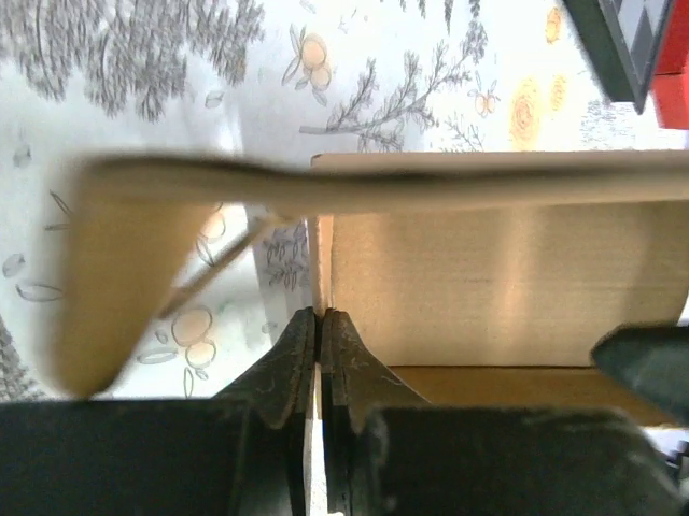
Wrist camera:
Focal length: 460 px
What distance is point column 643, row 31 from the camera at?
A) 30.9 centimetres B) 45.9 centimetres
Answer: A) 30.9 centimetres
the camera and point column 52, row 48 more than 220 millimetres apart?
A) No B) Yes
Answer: A) No
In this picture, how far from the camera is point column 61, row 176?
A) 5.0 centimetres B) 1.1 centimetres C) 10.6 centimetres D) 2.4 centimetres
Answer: C) 10.6 centimetres
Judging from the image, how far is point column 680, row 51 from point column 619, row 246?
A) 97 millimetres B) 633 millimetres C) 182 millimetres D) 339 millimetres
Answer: D) 339 millimetres
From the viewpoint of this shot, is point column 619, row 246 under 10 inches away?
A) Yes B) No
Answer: A) Yes
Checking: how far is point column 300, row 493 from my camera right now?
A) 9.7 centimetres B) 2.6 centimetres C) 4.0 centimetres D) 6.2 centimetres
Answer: D) 6.2 centimetres
